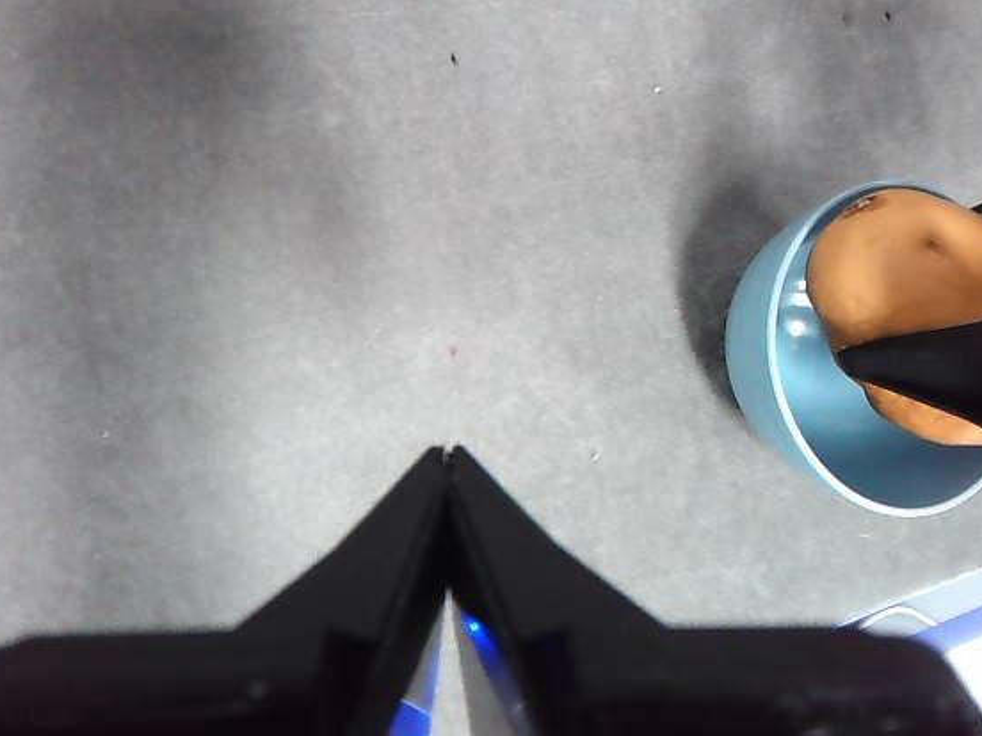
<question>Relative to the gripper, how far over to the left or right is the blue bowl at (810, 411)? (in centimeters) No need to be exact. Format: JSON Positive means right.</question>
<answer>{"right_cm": 15}</answer>
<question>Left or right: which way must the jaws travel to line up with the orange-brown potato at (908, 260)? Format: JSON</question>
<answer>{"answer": "right"}</answer>
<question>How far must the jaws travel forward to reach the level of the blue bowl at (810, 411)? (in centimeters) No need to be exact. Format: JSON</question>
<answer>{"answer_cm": 19}</answer>
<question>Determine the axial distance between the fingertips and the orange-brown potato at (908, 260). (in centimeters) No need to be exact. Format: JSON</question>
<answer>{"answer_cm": 14}</answer>
